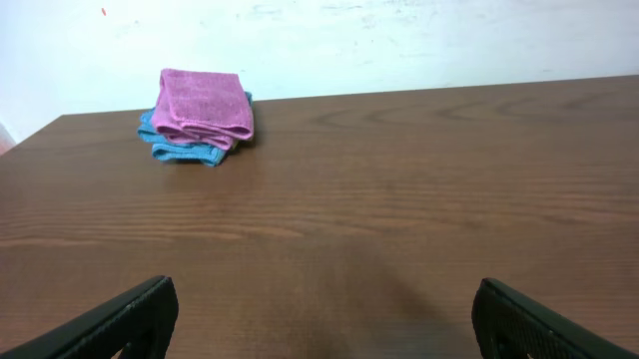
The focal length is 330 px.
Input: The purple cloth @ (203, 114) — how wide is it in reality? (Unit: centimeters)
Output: 12.2
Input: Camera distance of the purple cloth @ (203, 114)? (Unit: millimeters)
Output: 418
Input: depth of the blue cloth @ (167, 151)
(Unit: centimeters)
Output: 43.5
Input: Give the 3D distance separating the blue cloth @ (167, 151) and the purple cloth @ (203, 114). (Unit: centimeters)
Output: 7.4
